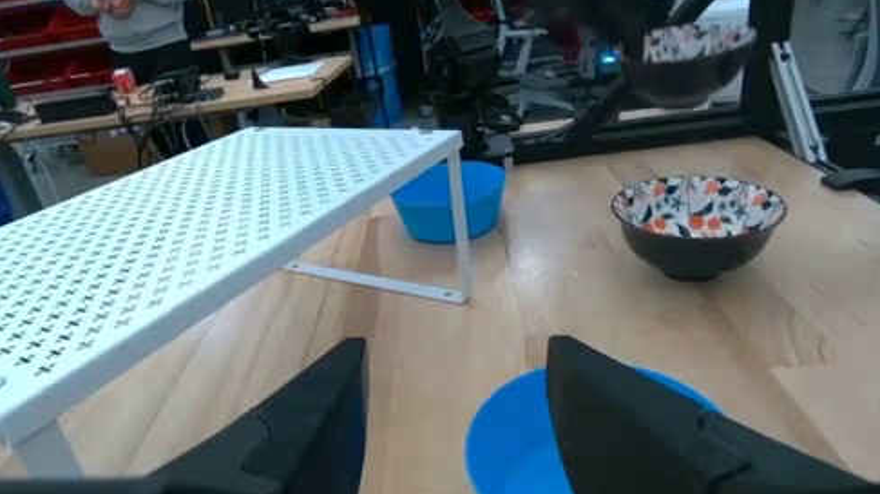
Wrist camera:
Input: Say whether the glossy blue bowl at pixel (x=518, y=478) is left of the gripper. (Y/N)
Output: N
Input: image from the wrist: is it up or down to get on the glossy blue bowl at pixel (x=518, y=478)
Output: Down
Input: find the forward offset of the speckled red-and-dark patterned bowl at pixel (x=699, y=218) from the fingertips along the gripper's axis
Output: 366 millimeters
Input: Looking at this frame, should the TCP go left to align with the speckled red-and-dark patterned bowl at pixel (x=699, y=218)? (Y/N)
Output: N
Input: Is the glossy blue bowl at pixel (x=518, y=478) still farther away than 100 millimeters along the line the tool tip is pointing? (Y/N)
Output: Y
